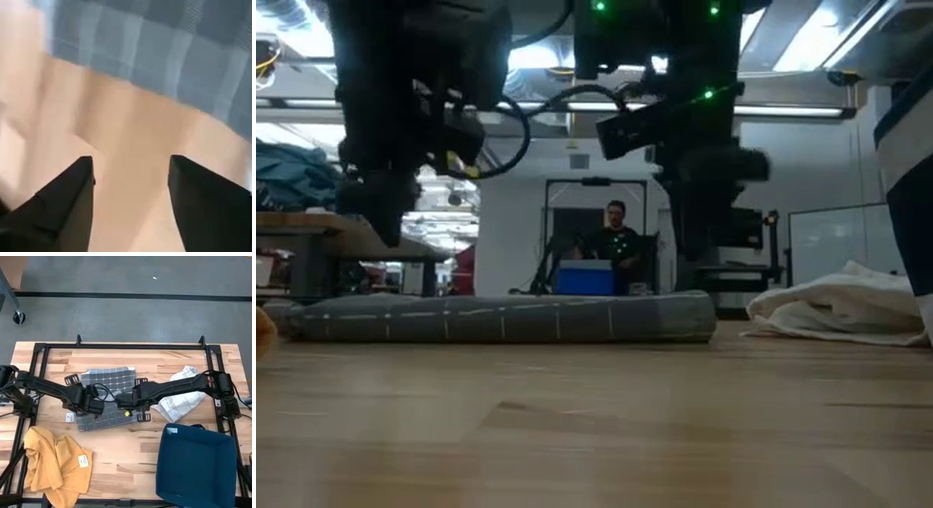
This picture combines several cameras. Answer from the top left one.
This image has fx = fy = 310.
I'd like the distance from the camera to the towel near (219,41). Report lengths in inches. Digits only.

6.3

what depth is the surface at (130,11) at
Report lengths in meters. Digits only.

0.188

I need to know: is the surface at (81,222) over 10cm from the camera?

No.

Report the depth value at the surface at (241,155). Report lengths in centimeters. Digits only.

17.6

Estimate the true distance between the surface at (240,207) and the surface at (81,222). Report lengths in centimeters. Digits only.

3.8

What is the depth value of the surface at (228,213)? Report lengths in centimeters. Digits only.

6.9

